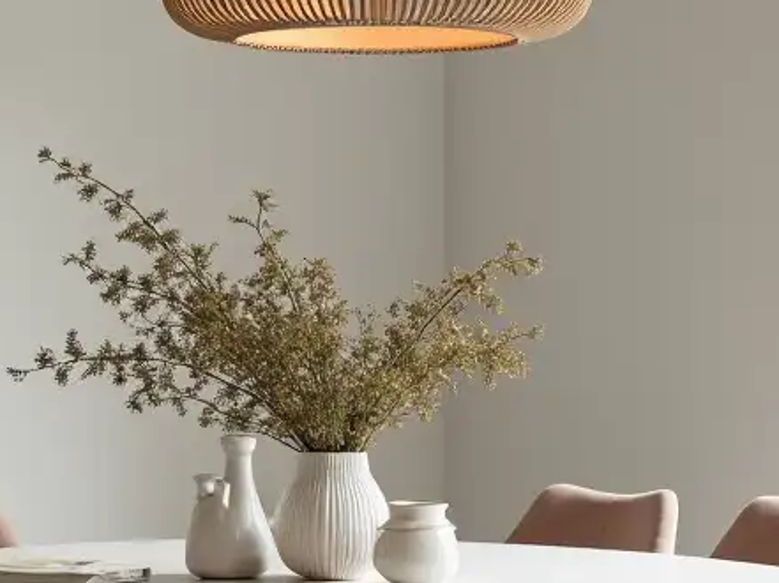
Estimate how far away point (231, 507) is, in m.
4.141
